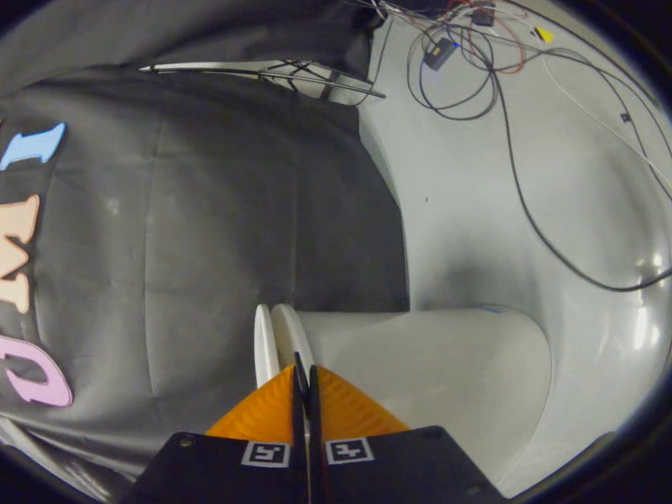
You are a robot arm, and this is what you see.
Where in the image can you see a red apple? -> I don't see the red apple anywhere in the frame.
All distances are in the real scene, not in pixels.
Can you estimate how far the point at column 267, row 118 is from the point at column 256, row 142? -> About 8.3 centimeters.
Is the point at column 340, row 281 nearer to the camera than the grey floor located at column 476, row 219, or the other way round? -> The grey floor located at column 476, row 219.
